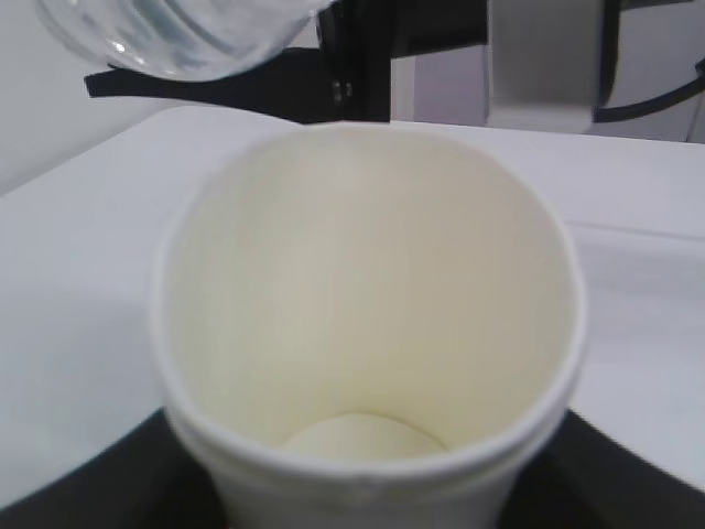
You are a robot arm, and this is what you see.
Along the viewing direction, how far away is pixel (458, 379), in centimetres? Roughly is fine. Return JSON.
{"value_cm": 12}
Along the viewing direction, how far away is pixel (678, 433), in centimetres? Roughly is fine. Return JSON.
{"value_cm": 23}
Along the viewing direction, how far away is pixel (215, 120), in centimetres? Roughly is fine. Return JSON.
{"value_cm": 58}
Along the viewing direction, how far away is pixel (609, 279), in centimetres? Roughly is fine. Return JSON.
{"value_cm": 32}
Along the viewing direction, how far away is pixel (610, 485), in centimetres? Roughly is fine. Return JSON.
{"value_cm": 7}
